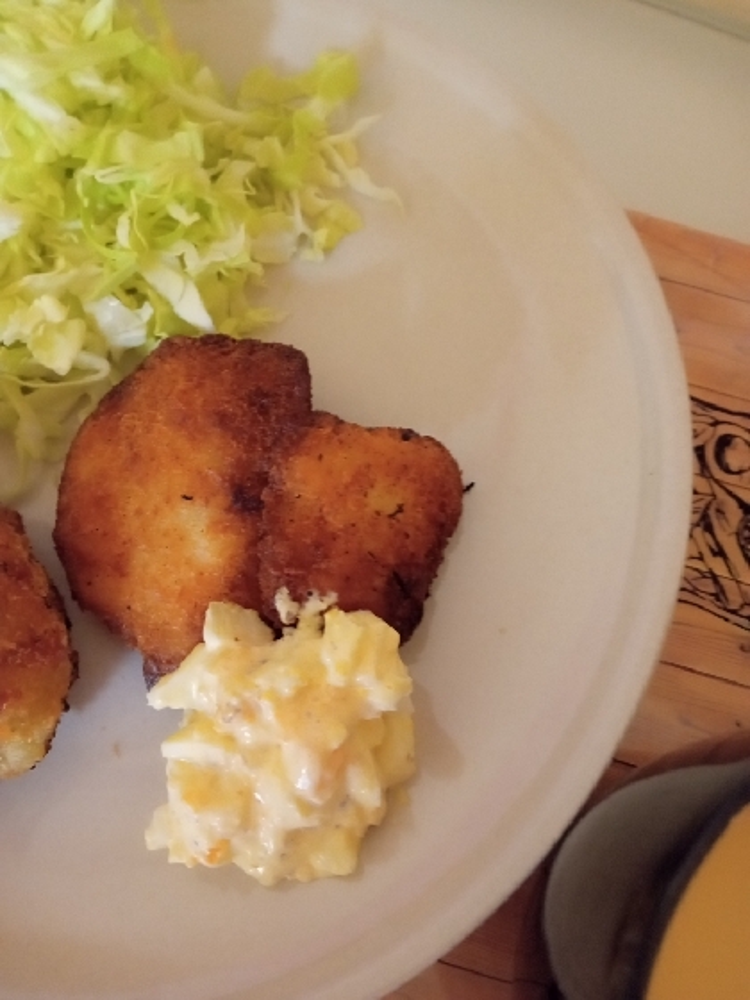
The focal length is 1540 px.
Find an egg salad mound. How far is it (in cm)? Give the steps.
Pixel: (283, 741)
Endpoints: (215, 863), (354, 613)
Apparent span = √((354 - 215)² + (863 - 613)²) = 286 px
Actual span ≈ 6.2 cm
Distance from the camera = focal length · actual span / apparent span = 1540 · 6.2 / 286 = 33.4 cm
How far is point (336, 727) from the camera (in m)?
0.329
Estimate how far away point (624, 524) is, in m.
0.367
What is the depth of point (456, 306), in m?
0.392
